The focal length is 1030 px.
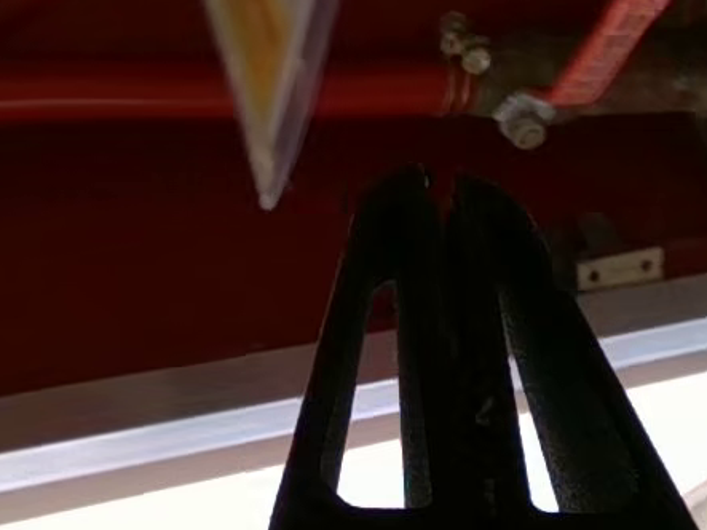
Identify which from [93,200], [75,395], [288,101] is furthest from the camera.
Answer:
[93,200]

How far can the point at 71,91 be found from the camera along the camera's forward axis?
13.37 inches

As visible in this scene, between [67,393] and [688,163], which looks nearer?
[67,393]

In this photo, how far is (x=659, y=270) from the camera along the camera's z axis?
1.394ft

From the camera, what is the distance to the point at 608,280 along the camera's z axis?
1.364ft

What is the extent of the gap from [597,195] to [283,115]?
0.828 ft

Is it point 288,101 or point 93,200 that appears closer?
point 288,101

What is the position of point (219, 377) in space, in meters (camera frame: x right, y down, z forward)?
(-0.045, 0.038, 0.356)

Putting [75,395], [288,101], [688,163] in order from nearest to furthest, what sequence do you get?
[288,101], [75,395], [688,163]

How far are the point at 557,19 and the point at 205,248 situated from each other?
163mm

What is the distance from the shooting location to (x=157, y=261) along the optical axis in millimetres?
393

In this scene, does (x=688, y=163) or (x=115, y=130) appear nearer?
(x=115, y=130)

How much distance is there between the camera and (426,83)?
1.223 ft

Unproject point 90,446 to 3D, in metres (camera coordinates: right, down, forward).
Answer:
(-0.084, 0.058, 0.338)

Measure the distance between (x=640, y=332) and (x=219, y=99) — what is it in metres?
0.187

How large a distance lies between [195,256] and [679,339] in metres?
0.195

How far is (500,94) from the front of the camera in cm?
37.0

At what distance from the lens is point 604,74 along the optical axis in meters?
0.325

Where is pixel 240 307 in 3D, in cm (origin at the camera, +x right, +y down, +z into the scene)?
(-4.2, 1.5, 39.1)

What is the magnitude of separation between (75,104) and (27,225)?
0.067 metres

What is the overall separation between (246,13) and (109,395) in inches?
5.88

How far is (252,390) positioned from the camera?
1.166 feet

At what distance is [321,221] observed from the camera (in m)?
0.410
